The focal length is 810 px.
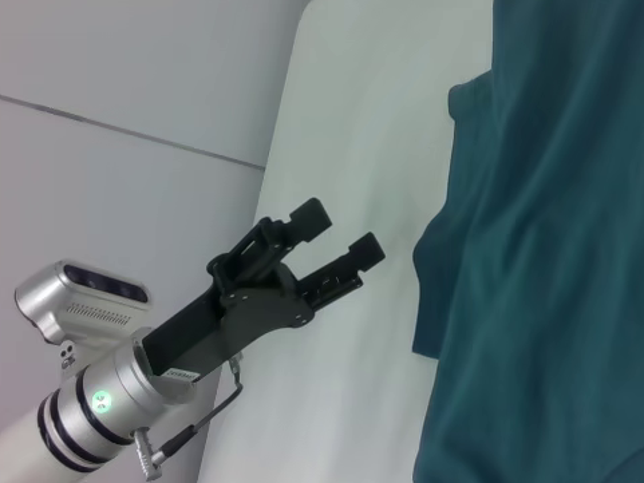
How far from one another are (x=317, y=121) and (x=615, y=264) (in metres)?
0.41

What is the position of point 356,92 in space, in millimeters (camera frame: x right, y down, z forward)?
(29, -125, 676)

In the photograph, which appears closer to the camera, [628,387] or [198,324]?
[628,387]

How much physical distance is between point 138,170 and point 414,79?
338 mm

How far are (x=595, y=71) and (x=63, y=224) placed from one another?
54.8 centimetres

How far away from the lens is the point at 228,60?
0.84m

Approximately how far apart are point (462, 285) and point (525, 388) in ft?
0.25

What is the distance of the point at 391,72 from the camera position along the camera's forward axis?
62.8 cm

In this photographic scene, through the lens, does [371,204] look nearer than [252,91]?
Yes

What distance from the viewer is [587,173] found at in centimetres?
40.1

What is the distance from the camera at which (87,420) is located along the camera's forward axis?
48.4 centimetres

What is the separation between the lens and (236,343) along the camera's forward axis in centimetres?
50.2

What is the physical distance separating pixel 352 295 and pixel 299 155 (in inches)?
7.86

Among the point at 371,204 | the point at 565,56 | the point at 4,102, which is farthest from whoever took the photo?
the point at 4,102

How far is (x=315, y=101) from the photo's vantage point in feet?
2.47

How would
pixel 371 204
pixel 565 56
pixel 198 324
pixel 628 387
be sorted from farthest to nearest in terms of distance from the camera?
pixel 371 204, pixel 198 324, pixel 565 56, pixel 628 387

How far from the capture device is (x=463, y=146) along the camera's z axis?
1.649 ft

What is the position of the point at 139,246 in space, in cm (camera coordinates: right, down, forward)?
(-18.2, 0.5, 82.1)

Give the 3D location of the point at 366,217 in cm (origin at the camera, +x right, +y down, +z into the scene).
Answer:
(3.4, -1.8, 61.6)

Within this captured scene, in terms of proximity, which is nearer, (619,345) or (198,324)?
(619,345)

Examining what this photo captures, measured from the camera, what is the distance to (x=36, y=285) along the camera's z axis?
499 mm

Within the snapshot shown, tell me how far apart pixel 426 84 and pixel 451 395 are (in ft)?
0.77

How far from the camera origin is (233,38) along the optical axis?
841mm
